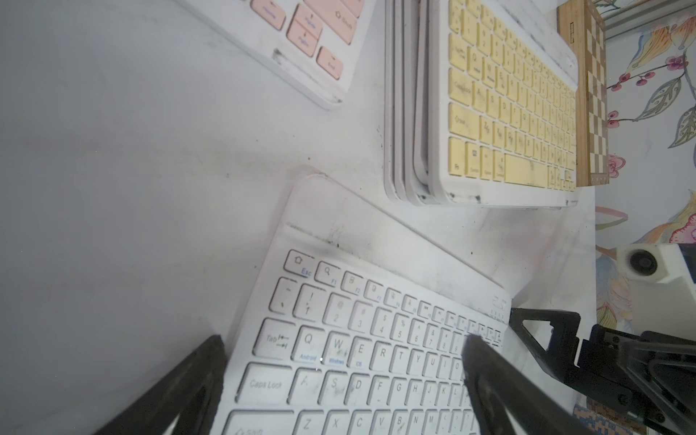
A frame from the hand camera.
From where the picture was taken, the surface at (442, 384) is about 6.8 in away.
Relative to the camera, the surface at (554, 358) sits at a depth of 9.4 in.
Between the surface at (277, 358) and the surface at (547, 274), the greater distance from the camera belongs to the surface at (547, 274).
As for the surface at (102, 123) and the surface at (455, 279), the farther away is the surface at (455, 279).
